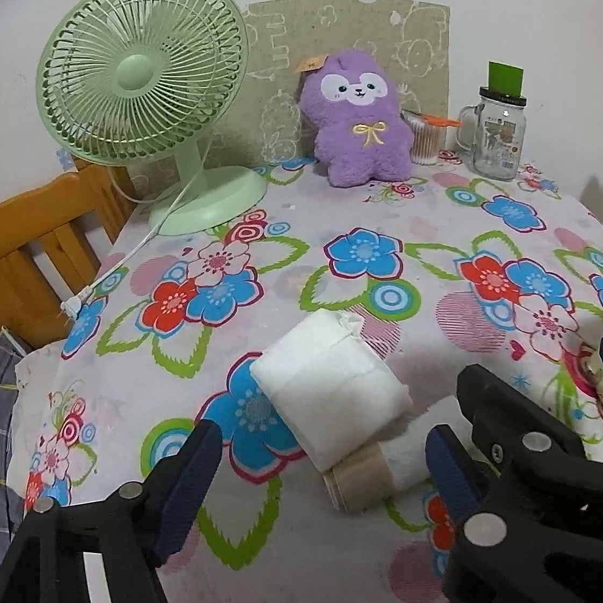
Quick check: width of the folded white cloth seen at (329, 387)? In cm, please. approx. 6.8 cm
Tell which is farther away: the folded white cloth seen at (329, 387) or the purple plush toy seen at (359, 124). the purple plush toy
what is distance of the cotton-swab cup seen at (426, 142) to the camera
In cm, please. approx. 42.0 cm
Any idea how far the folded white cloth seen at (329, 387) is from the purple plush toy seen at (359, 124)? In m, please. approx. 0.341 m
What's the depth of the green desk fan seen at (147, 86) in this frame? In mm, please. approx. 196 mm
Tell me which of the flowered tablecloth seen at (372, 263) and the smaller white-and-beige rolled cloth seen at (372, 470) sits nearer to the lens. the smaller white-and-beige rolled cloth
